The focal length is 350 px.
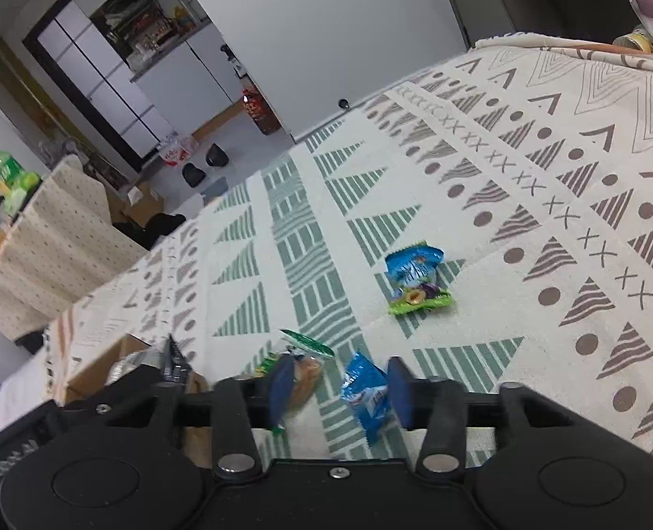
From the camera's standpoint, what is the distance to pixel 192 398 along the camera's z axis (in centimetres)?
8.4

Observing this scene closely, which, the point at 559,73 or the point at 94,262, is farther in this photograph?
the point at 94,262

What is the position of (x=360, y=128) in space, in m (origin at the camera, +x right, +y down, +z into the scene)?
(0.047, -0.197, 0.471)

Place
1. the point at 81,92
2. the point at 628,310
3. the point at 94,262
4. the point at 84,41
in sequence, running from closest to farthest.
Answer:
1. the point at 628,310
2. the point at 94,262
3. the point at 84,41
4. the point at 81,92

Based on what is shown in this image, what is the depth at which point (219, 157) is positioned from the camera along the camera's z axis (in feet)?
6.109

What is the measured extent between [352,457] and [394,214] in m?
0.227

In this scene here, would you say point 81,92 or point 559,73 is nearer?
point 559,73

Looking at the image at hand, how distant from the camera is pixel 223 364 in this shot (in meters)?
0.331

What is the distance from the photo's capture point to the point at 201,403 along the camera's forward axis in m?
0.083

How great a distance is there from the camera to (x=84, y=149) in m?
2.499

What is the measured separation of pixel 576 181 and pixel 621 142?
8.0 cm

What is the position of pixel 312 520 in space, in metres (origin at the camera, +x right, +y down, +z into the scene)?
(-0.002, 0.039, 0.043)

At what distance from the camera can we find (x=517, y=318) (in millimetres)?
214

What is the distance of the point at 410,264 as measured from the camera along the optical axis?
0.260 meters

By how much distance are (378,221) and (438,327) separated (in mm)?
137

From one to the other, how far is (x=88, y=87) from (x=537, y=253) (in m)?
3.526

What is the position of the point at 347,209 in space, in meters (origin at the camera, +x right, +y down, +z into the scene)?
(0.022, -0.060, 0.377)

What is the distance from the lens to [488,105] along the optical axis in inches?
14.11

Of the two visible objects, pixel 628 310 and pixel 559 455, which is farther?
pixel 628 310

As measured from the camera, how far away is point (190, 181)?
1926 millimetres

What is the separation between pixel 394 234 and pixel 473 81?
0.903ft

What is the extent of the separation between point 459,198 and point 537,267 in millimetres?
106

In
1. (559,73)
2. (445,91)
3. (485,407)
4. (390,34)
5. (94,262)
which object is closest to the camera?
(485,407)
